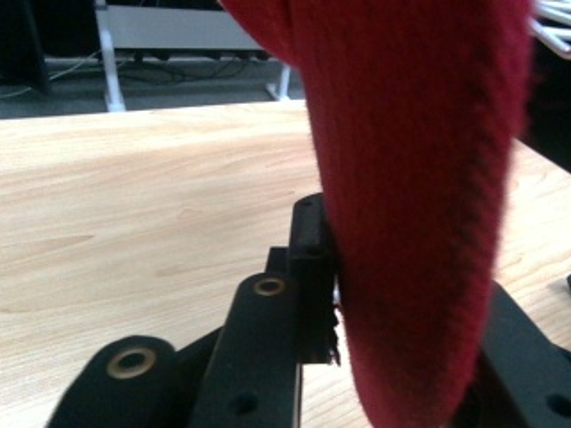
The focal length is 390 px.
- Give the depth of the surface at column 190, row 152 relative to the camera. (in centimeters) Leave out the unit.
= 40.0
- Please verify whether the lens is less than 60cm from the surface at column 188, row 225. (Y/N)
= Y.
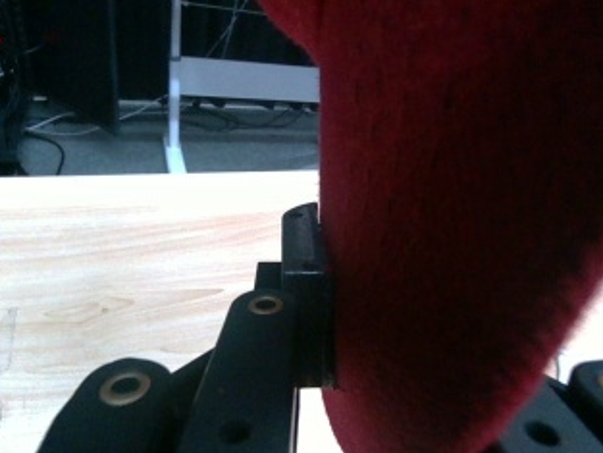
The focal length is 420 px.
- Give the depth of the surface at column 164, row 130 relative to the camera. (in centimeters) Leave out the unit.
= 180.5
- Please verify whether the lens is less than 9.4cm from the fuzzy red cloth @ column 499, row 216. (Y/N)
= Y.
